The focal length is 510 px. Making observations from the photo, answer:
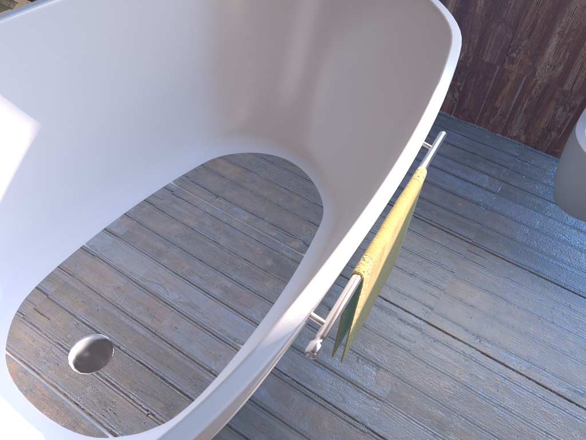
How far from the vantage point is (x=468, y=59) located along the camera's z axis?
211cm

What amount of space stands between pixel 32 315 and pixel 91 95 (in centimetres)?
71

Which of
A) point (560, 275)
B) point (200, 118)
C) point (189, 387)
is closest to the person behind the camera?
point (189, 387)

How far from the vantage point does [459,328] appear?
1.56 m

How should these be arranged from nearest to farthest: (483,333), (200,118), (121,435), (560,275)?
(121,435)
(483,333)
(560,275)
(200,118)

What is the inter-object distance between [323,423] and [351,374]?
16 cm

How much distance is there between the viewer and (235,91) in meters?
2.01

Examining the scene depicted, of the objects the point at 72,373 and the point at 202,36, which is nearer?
the point at 72,373

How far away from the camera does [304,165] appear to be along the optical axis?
201 centimetres

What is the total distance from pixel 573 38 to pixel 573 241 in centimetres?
74

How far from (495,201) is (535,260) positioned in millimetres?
287

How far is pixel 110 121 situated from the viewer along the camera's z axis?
1.72m

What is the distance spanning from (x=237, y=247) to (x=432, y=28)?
93cm

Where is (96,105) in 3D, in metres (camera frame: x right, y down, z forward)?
(-0.64, -0.38, 1.66)

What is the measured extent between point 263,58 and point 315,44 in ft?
0.69

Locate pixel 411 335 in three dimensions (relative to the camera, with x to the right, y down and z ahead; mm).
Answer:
(357, 348, 1532)

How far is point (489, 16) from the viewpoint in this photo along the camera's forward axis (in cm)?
196

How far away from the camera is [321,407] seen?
4.49 feet

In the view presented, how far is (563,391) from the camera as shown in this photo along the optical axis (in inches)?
56.8

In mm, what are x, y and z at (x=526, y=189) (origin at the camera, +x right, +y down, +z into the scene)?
(920, -118, 1998)

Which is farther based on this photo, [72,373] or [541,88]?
[541,88]

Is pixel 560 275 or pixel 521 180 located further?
pixel 521 180

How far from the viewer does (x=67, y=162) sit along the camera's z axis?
1639mm
